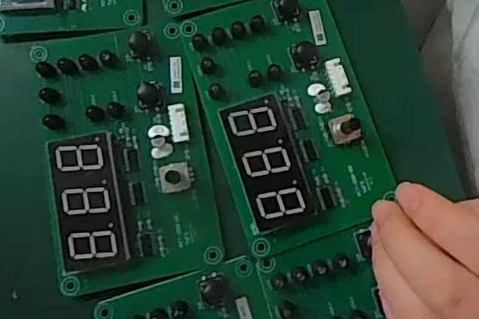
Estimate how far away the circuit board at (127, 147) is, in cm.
25.8
